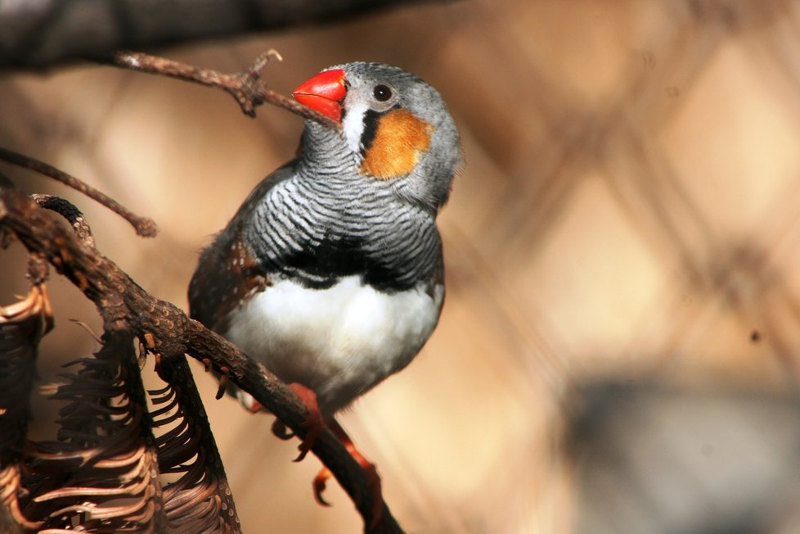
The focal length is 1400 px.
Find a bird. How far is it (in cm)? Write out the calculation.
Location: (339, 245)
Edge pixels: (280, 435), (397, 68)
Size in the image = sqrt((397 - 280)**2 + (435 - 68)**2) = 385 px
Physical size ~ 6.6 cm
Distance from the camera = focal length * physical size / size in the image = 1400 * 6.6 / 385 = 24.0 cm
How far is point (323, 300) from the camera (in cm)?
23.4
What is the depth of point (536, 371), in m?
0.344
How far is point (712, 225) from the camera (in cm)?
34.6
